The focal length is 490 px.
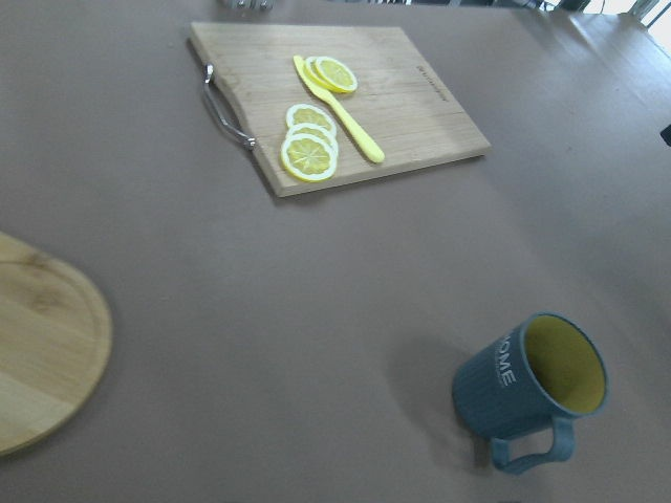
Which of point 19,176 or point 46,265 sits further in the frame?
point 19,176

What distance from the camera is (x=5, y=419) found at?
0.28 metres

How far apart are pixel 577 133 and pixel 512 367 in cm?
58.6

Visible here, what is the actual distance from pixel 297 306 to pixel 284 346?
3.9 cm

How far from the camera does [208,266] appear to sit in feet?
1.32

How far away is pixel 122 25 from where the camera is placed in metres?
0.52

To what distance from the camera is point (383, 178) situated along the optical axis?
1.814ft

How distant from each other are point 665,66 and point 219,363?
1.33 m

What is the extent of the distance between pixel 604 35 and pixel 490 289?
946 mm

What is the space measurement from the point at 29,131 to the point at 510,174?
55.3 centimetres

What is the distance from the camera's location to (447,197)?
0.58m

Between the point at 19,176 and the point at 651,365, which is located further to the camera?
the point at 651,365

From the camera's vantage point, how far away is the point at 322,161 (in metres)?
0.49

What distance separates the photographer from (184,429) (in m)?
0.33

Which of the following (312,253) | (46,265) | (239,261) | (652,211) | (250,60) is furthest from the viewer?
(652,211)

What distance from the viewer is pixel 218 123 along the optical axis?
1.636 ft

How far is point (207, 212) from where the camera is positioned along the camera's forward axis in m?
0.43

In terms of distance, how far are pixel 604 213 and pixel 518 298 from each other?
0.900ft

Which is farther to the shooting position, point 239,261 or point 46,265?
point 239,261

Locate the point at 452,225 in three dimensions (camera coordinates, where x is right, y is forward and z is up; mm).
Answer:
(132, 554, 33)

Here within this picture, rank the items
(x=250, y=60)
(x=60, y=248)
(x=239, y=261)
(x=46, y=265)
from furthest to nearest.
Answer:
(x=250, y=60)
(x=239, y=261)
(x=60, y=248)
(x=46, y=265)

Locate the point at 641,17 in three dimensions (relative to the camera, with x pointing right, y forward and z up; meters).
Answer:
(0.807, 1.281, 0.629)

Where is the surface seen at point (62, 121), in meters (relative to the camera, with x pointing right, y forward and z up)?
(-0.240, 0.427, 0.117)
